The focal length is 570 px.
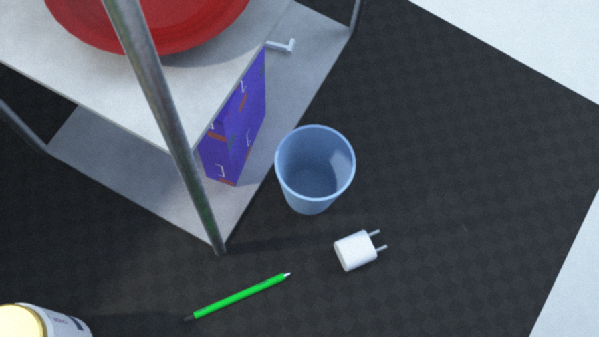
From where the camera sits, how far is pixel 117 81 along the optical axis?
385 millimetres

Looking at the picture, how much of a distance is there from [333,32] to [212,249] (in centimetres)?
31.7

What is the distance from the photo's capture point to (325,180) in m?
0.67

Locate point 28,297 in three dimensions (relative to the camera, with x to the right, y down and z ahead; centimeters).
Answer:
(-29.1, 13.8, 61.1)

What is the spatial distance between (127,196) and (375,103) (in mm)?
318

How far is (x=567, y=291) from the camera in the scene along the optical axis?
1.52m

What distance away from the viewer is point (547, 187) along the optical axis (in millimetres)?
683

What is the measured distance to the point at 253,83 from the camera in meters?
0.56

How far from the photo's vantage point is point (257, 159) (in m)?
0.67

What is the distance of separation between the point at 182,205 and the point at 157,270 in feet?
0.25

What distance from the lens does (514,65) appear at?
2.423 ft

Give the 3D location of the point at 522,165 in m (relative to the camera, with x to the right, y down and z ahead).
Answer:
(0.271, -0.004, 0.691)

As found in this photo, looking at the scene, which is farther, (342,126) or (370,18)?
(370,18)

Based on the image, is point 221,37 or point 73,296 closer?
point 221,37

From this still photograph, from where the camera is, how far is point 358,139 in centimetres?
69.2

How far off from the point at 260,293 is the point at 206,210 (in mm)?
191

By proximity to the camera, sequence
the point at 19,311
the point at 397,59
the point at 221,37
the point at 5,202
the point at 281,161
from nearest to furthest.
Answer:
the point at 221,37, the point at 19,311, the point at 281,161, the point at 5,202, the point at 397,59
